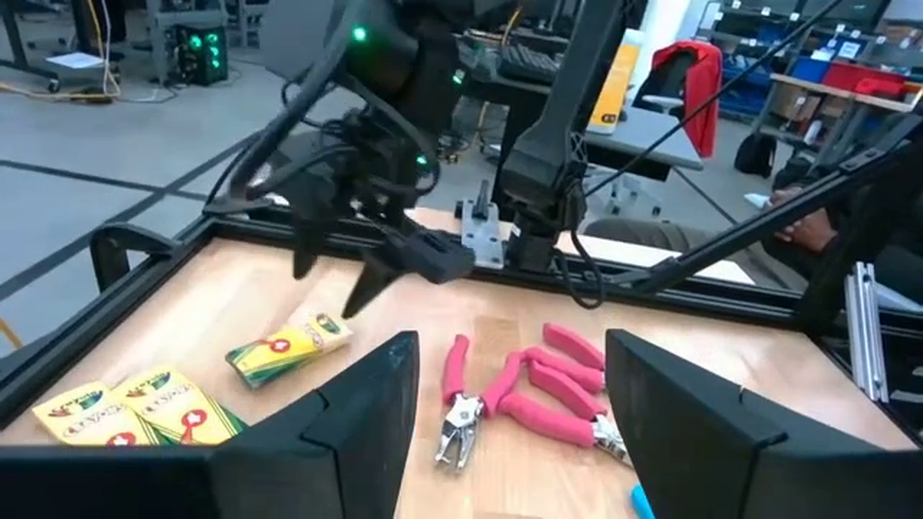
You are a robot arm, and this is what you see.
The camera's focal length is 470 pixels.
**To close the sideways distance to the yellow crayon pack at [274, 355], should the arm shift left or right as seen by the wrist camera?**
left

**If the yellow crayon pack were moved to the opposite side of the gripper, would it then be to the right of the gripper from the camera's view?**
yes

